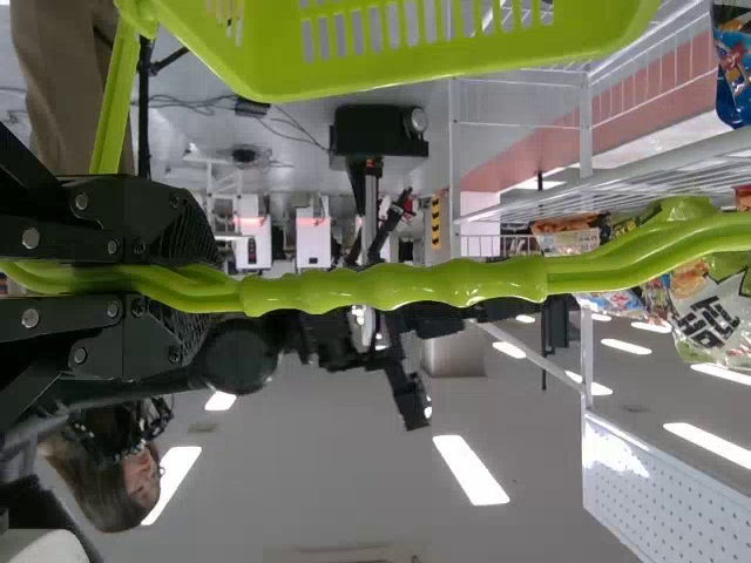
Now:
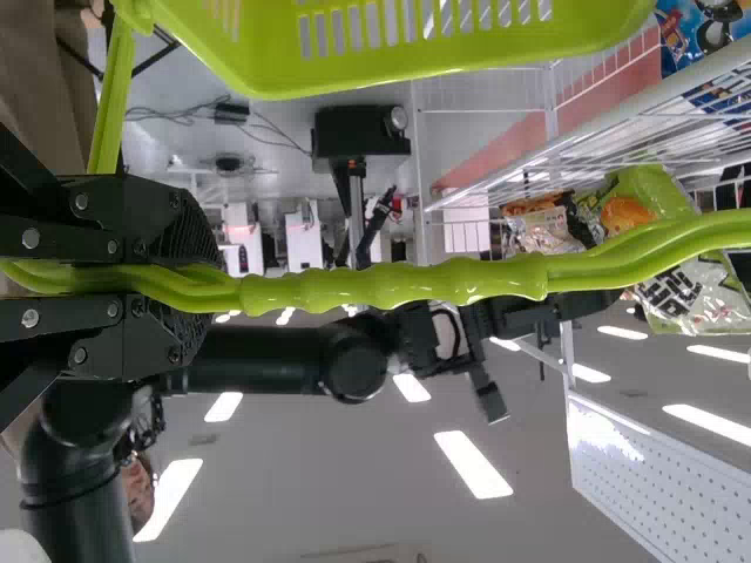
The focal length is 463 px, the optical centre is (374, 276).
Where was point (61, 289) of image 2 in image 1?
on the gripper
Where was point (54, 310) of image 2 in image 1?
on the gripper
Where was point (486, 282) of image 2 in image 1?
moved
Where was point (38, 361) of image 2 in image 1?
on the gripper
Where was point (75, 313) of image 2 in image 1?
on the gripper
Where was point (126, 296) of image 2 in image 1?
on the gripper
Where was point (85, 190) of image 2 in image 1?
on the gripper
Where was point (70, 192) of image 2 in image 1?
on the gripper
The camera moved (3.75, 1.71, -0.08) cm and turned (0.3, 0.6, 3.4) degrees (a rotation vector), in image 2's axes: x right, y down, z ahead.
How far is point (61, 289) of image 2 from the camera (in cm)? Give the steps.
In image 1: it moves with the camera, so can't triangulate
Depth by eye: about 14.5 cm
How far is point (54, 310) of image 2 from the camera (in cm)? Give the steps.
In image 1: it moves with the camera, so can't triangulate
Depth by eye: about 12.9 cm
